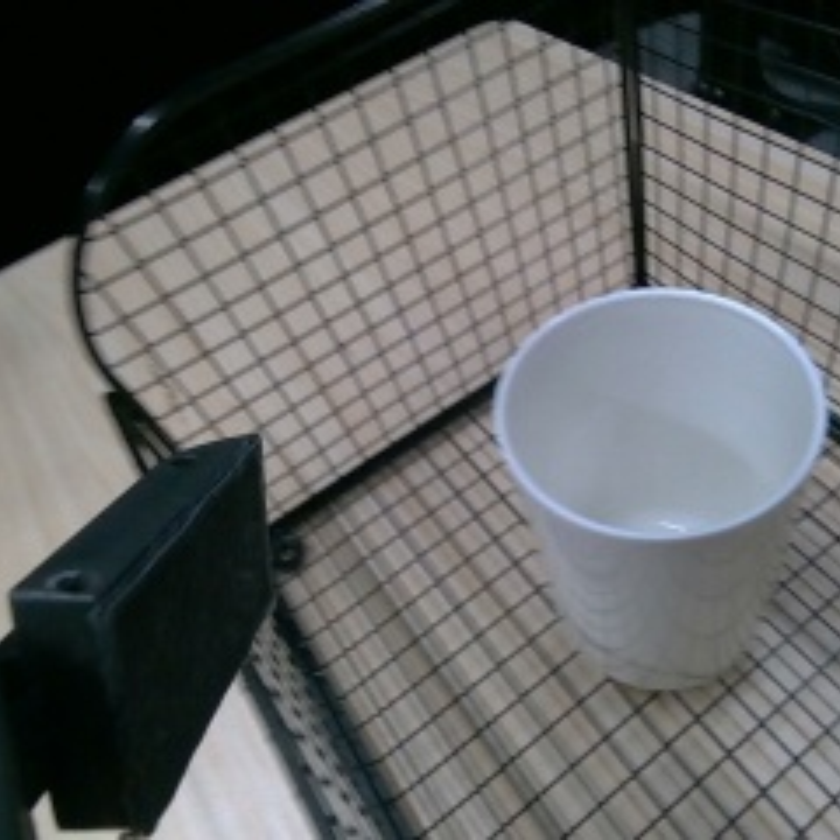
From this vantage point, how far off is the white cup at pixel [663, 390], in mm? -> Around 220 millimeters.
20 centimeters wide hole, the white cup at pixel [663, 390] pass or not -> Yes.
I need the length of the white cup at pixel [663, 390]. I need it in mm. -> Around 100 millimeters.
